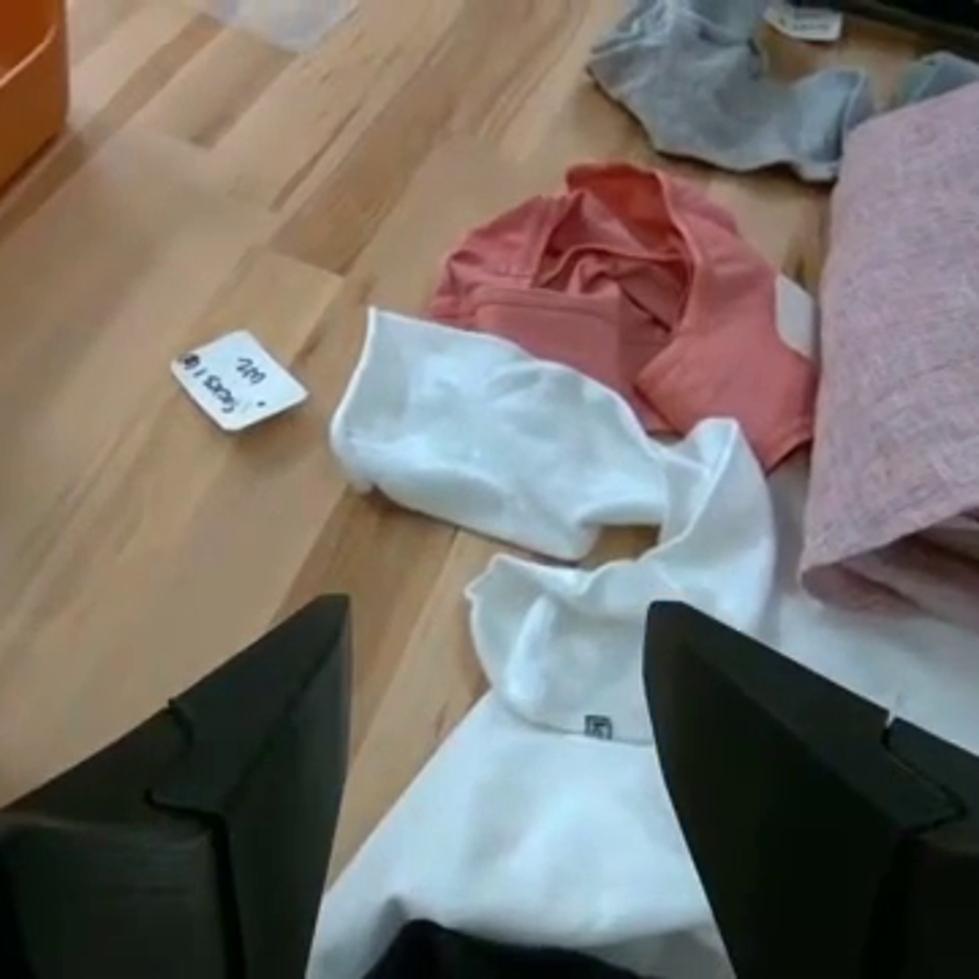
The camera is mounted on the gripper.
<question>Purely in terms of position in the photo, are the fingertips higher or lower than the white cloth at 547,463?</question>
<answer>Lower.</answer>
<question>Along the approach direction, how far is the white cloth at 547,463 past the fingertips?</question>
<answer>21.3cm.</answer>
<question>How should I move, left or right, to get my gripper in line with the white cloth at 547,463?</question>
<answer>Right.</answer>
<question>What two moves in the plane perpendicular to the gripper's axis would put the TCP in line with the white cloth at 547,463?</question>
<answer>Right 3.7cm; down 4.4cm.</answer>
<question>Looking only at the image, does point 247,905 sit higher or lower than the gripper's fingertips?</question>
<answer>Lower.</answer>
